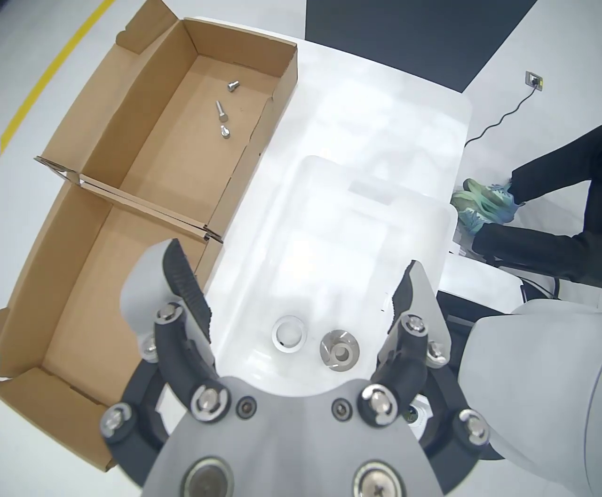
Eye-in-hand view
the spot at 84,222 depth from viewpoint (cm): 33.6
the spot at 498,172 distance to camera (cm): 114.9
estimated depth of the spot at 369,324 (cm): 32.9
the spot at 498,172 distance from the spot at 369,324 (cm): 139.9
